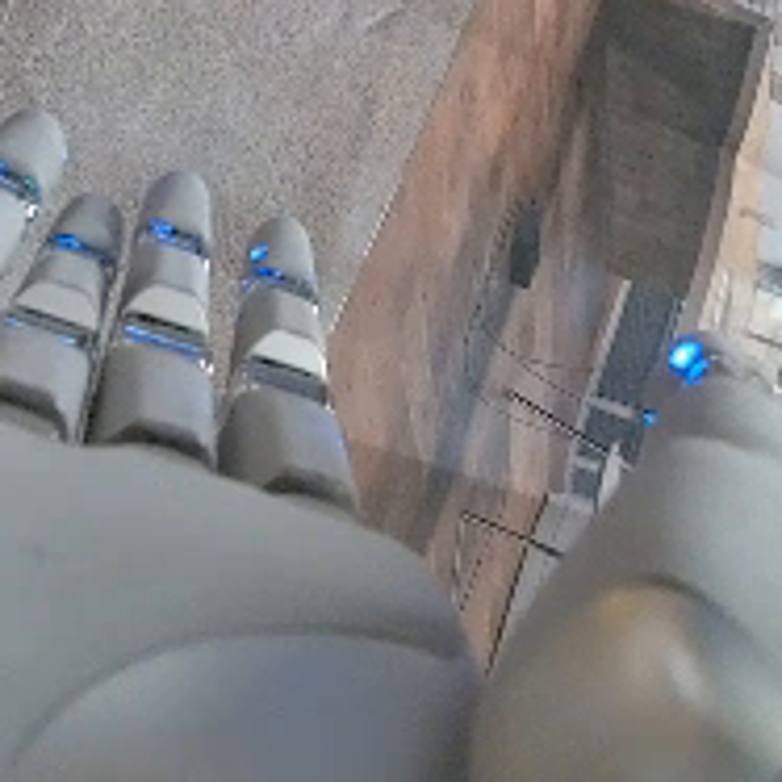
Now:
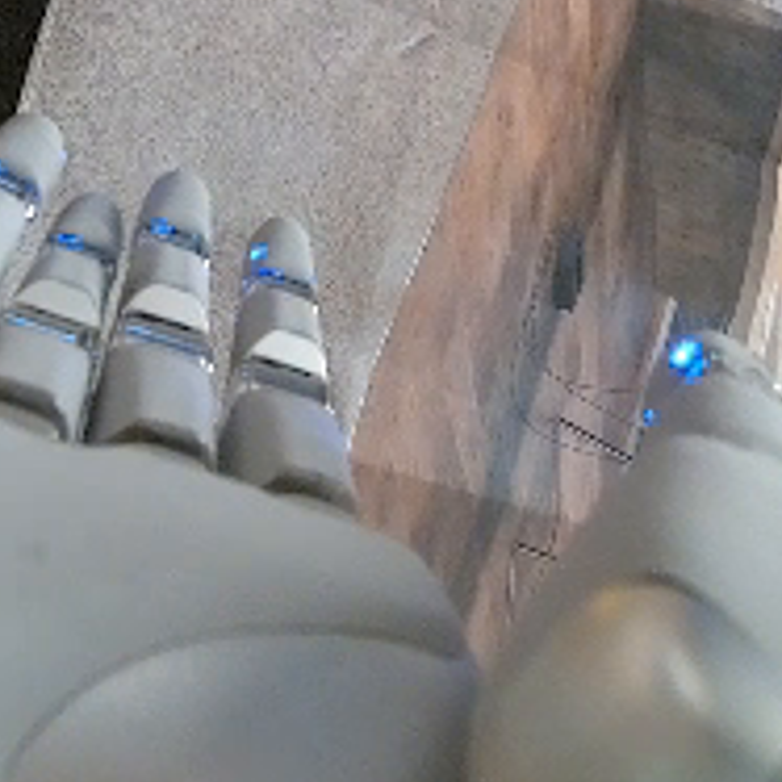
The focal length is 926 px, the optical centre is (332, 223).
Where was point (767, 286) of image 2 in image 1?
[719, 271]
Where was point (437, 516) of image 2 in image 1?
[387, 482]
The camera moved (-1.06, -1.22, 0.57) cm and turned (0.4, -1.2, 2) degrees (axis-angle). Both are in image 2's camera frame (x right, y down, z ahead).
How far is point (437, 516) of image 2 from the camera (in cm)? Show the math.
In image 1: (387, 482)
Lens distortion: small, but non-square pixels can throw off triangulation
Depth ≈ 48.1 cm
